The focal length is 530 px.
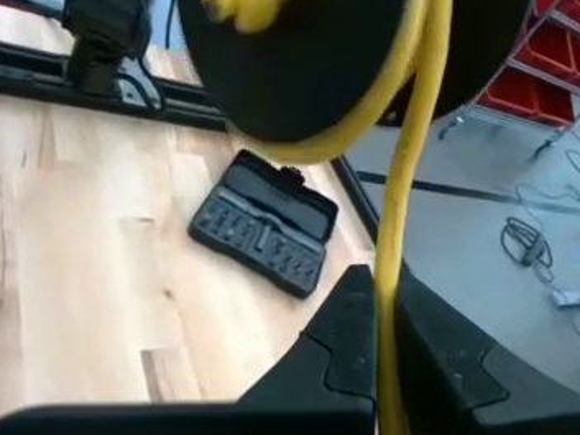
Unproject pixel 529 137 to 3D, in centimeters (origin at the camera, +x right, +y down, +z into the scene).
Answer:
(186.2, -62.2, 396.3)

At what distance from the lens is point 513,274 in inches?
96.53

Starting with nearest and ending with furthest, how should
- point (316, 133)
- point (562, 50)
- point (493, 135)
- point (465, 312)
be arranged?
point (316, 133)
point (465, 312)
point (562, 50)
point (493, 135)

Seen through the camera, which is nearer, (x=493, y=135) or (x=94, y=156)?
(x=94, y=156)

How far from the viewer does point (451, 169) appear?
2.892m

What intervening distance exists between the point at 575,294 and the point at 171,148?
8.226 ft

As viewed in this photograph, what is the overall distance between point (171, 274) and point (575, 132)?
4.826 meters

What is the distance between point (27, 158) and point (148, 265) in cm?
16.8

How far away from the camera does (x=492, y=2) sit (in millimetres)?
86

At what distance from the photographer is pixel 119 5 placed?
1.888ft

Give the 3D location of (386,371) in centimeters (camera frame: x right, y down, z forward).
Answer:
(1.7, 2.6, 9.0)

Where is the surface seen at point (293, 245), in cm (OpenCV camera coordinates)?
(0.5, 3.3, 63.5)

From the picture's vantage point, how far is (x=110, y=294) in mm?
500

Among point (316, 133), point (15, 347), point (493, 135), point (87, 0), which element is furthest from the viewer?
point (493, 135)

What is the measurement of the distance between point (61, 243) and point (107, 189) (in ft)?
0.301

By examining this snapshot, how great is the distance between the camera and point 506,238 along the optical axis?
8.721 ft

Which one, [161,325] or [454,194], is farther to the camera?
[454,194]

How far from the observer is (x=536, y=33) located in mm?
2842

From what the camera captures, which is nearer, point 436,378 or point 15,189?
point 436,378

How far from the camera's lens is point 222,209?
2.031 ft

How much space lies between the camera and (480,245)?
248.8 centimetres

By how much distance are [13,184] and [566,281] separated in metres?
2.740

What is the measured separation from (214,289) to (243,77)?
18.84 inches
